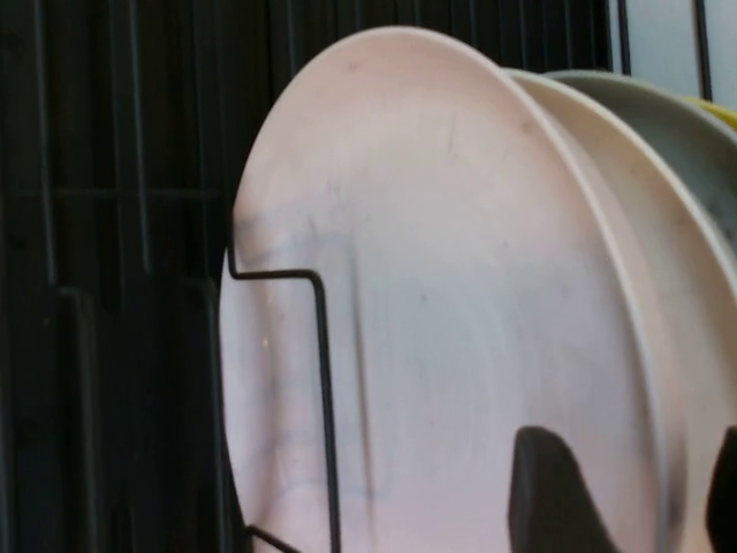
So how far away from us is the surface at column 184, row 168 in this picture?
A: 10.3 inches
B: 18.7 inches
A

Depth comparison between the surface at column 252, row 25 and the surface at column 561, row 505: which is farther?
A: the surface at column 252, row 25
B: the surface at column 561, row 505
A

From where this photo was taken, how far away is the surface at column 524, row 529?
A: 3.3 inches
B: 6.3 inches
A

From where this photo was taken, how far away is the surface at column 556, row 500?
A: 7.6 inches
B: 1.6 inches
C: 3.5 inches
D: 16.5 inches
C

Work out how far the surface at column 561, row 505 is from the surface at column 252, row 25.
A: 9.4 inches
B: 17.4 inches
C: 2.8 inches
D: 5.1 inches
A

